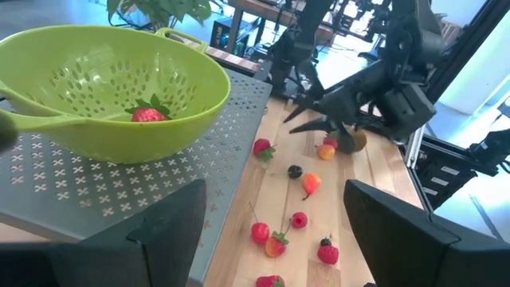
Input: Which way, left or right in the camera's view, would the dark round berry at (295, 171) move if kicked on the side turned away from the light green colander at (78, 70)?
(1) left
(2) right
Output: 1
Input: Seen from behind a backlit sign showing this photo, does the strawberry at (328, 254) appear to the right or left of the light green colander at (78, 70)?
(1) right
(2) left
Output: 2
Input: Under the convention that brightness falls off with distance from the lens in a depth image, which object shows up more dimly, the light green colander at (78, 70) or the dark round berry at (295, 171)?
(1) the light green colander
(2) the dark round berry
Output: 2
